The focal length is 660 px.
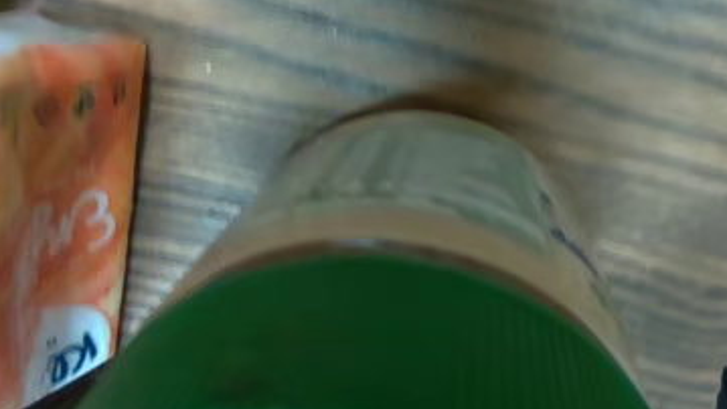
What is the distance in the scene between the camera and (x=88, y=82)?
11.1 cm

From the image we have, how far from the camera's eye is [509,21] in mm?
113

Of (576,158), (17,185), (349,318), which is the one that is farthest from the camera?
(576,158)

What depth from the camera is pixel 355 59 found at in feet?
0.396

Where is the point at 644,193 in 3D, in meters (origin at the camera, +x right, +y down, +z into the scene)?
(0.054, -0.002, 0.120)

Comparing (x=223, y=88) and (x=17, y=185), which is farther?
(x=223, y=88)

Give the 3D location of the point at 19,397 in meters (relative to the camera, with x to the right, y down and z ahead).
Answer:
(-0.054, 0.030, 0.115)

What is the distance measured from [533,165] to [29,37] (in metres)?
0.085

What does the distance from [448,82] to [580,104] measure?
25mm

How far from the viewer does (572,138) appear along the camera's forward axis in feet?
0.390

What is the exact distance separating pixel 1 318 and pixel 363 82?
0.222 feet

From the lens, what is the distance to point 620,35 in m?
0.110

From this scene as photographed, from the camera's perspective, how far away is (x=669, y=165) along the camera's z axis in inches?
4.62

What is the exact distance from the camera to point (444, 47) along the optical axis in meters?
0.117

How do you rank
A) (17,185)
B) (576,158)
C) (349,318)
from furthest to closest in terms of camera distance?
(576,158) → (17,185) → (349,318)

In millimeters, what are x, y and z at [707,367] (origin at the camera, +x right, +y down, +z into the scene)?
(72, 34, 132)

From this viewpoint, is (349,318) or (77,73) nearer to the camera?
(349,318)

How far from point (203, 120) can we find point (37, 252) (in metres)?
0.037

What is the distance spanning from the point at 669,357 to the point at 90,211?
0.116 metres

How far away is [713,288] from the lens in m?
0.125

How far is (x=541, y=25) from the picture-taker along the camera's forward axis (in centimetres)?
11.2

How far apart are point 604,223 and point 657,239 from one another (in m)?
0.011
